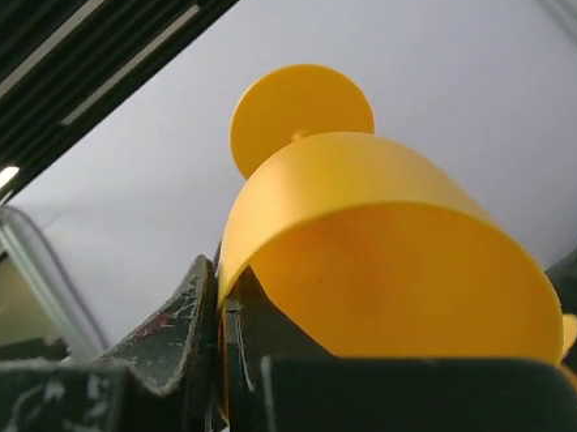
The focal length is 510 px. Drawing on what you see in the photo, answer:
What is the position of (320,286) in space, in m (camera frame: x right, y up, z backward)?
(0.011, -0.024, -0.179)

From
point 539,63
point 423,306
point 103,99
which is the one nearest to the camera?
point 423,306

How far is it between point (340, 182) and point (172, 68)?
34.64 inches

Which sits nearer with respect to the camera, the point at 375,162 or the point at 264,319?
the point at 264,319

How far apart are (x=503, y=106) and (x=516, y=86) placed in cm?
3.5

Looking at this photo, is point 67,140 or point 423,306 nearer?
point 423,306

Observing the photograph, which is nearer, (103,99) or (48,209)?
(48,209)

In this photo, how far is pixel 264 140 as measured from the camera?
0.857 ft

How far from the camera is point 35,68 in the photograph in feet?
8.265

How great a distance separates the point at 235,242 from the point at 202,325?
0.098 feet

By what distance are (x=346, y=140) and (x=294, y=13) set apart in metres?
0.806

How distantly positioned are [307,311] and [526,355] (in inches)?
2.62

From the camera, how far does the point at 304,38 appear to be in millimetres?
881

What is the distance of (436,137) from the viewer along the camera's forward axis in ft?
2.810

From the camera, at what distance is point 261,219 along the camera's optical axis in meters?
0.117

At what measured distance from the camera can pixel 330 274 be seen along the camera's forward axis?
18.0 cm

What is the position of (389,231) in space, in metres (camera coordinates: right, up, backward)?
(0.034, -0.005, -0.176)

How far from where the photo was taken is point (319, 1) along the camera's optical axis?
0.873 meters

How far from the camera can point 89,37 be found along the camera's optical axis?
8.605ft

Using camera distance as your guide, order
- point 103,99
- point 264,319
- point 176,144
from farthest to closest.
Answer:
point 103,99 > point 176,144 > point 264,319

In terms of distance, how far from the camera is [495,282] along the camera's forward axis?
14.1 cm

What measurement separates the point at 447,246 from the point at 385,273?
0.024m

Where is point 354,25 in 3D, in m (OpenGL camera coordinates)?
(0.111, 0.323, -0.866)
